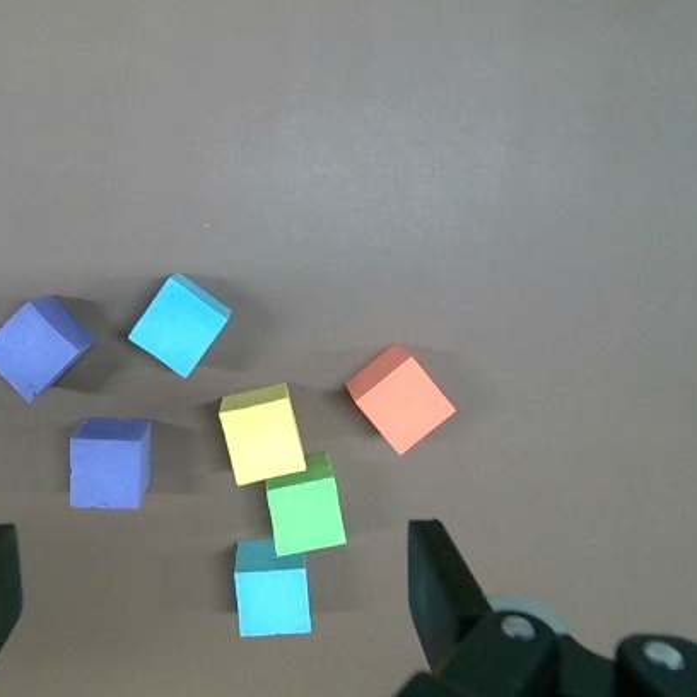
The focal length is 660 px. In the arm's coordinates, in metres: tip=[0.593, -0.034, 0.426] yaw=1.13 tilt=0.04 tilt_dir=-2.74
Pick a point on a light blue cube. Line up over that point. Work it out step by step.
Light blue cube: at (183, 320)
Going straight down, the gripper lands at: (257, 314)
Gap right in the picture: about -0.057 m
Gap up in the picture: about 0.004 m
Picture right, in the arm's axes = (cos(yaw), sin(yaw)) = (cos(1.13), sin(1.13)) = (0.427, 0.904)
Picture up, in the arm's axes = (-sin(yaw), cos(yaw)) = (-0.904, 0.427)
Move = gap right * picture right + gap up * picture up = -0.057 * (0.427, 0.904) + 0.004 * (-0.904, 0.427) = (-0.028, -0.050) m
New position = tip + move = (0.593, -0.034) + (-0.028, -0.050) = (0.565, -0.084) m
Length of the move = sqrt((-0.028)^2 + (-0.050)^2) = 0.057 m
Lined up already (within 0.02 m)? 0.057 >= 0.02, so no
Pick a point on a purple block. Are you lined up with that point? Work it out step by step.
Purple block: at (40, 342)
Going straight down, the gripper lands at: (257, 314)
Gap right in the picture: about -0.171 m
Gap up in the picture: about -0.012 m
Picture right, in the arm's axes = (cos(yaw), sin(yaw)) = (cos(1.13), sin(1.13)) = (0.427, 0.904)
Picture up, in the arm's axes = (-sin(yaw), cos(yaw)) = (-0.904, 0.427)
Move = gap right * picture right + gap up * picture up = -0.171 * (0.427, 0.904) + (-0.012) * (-0.904, 0.427) = (-0.062, -0.160) m
New position = tip + move = (0.593, -0.034) + (-0.062, -0.160) = (0.531, -0.194) m
Length of the move = sqrt((-0.062)^2 + (-0.160)^2) = 0.172 m
Lined up (within 0.02 m)? 0.172 >= 0.02, so no
